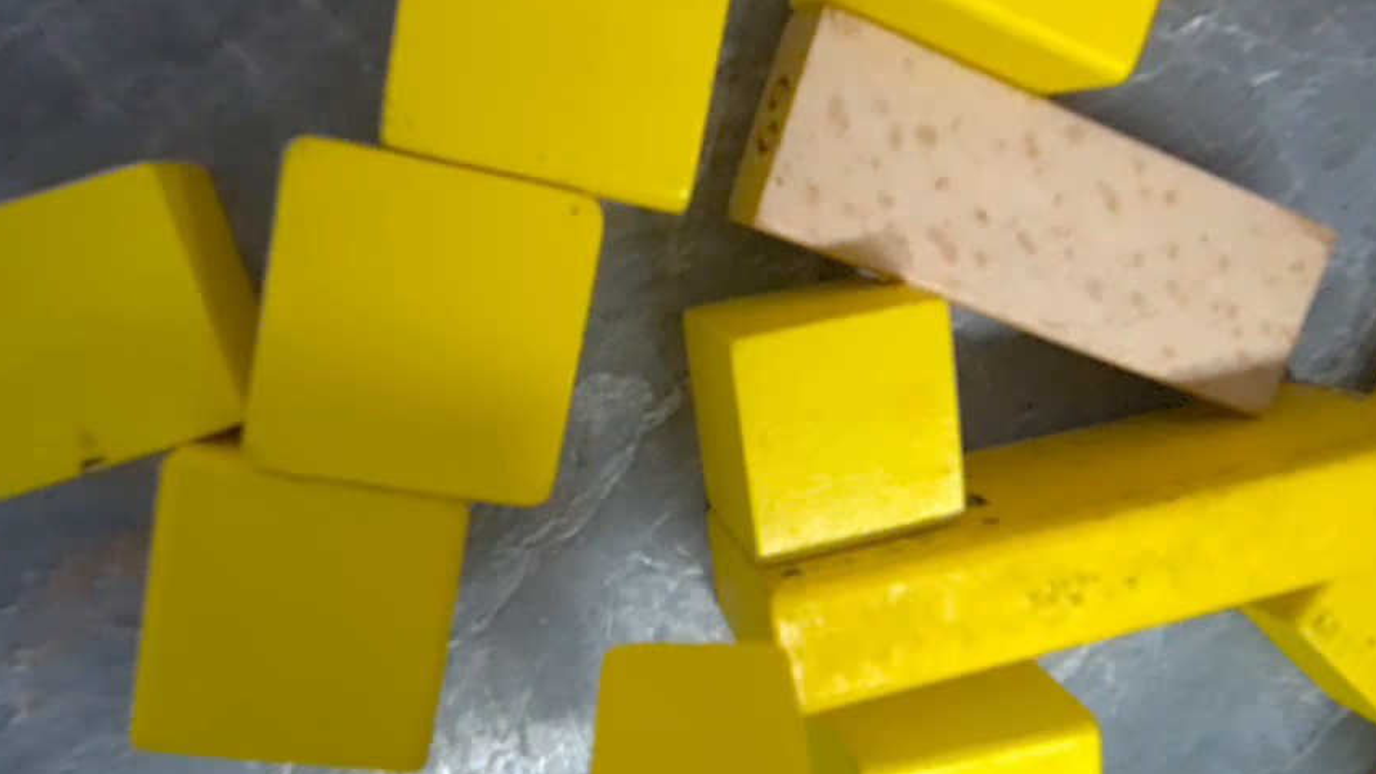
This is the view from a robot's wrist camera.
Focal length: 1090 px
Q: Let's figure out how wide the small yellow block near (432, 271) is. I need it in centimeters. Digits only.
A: 3.0
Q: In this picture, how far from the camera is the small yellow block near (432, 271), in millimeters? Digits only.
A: 102
